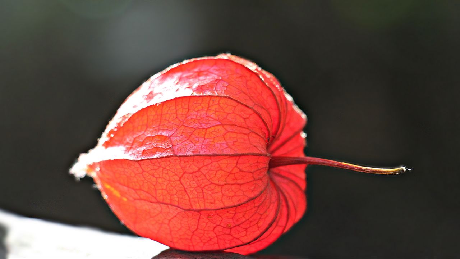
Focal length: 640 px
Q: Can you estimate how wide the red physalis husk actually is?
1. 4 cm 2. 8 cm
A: 1
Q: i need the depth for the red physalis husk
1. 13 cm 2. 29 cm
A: 1
